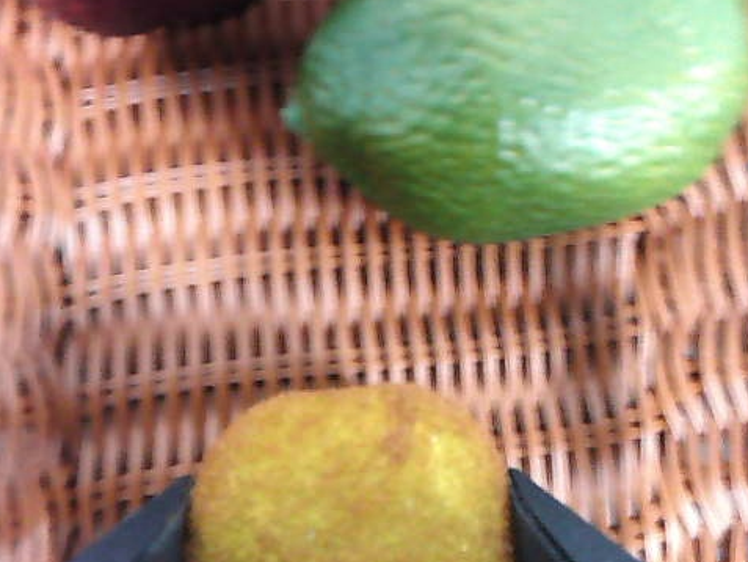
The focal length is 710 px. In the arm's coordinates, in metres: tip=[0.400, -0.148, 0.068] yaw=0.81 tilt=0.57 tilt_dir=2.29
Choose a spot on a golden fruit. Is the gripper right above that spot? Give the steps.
Golden fruit: pixel (348, 548)
Where the gripper would land: (357, 494)
Offset right in the image ≈ -0.003 m
Offset up in the image ≈ -0.006 m
Image right, in the arm's axes = (cos(yaw), sin(yaw)) = (cos(0.81), sin(0.81)) = (0.689, 0.724)
Image up, in the arm's axes = (-sin(yaw), cos(yaw)) = (-0.724, 0.689)
Move = offset right × image right + offset up × image up = -0.003 × (0.689, 0.724) + (-0.006) × (-0.724, 0.689) = (0.002, -0.006) m
Goal = tip + move = (0.400, -0.148) + (0.002, -0.006) = (0.402, -0.154) m
Length of the move = √(0.002² + (-0.006)²) = 0.006 m
Lined up (within 0.02 m)? 0.006 < 0.02, so yes
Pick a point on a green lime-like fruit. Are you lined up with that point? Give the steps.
Green lime-like fruit: pixel (529, 88)
Where the gripper would land: (357, 494)
Offset right in the image ≈ 0.028 m
Offset up in the image ≈ 0.065 m
Image right, in the arm's axes = (cos(yaw), sin(yaw)) = (cos(0.81), sin(0.81)) = (0.689, 0.724)
Image up, in the arm's axes = (-sin(yaw), cos(yaw)) = (-0.724, 0.689)
Move = offset right × image right + offset up × image up = 0.028 × (0.689, 0.724) + 0.065 × (-0.724, 0.689) = (-0.028, 0.065) m
Goal = tip + move = (0.400, -0.148) + (-0.028, 0.065) = (0.372, -0.083) m
Length of the move = √((-0.028)² + 0.065²) = 0.071 m
Lined up (within 0.02 m)? 0.071 ≥ 0.02, so no
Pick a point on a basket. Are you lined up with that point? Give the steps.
Basket: pixel (27, 339)
Where the gripper would land: (357, 494)
Offset right in the image ≈ -0.066 m
Offset up in the image ≈ 0.031 m
Image right, in the arm's axes = (cos(yaw), sin(yaw)) = (cos(0.81), sin(0.81)) = (0.689, 0.724)
Image up, in the arm's axes = (-sin(yaw), cos(yaw)) = (-0.724, 0.689)
Move = offset right × image right + offset up × image up = -0.066 × (0.689, 0.724) + 0.031 × (-0.724, 0.689) = (-0.068, -0.026) m
Goal = tip + move = (0.400, -0.148) + (-0.068, -0.026) = (0.332, -0.174) m
Length of the move = √((-0.068)² + (-0.026)²) = 0.073 m
Lined up (within 0.02 m)? 0.073 ≥ 0.02, so no
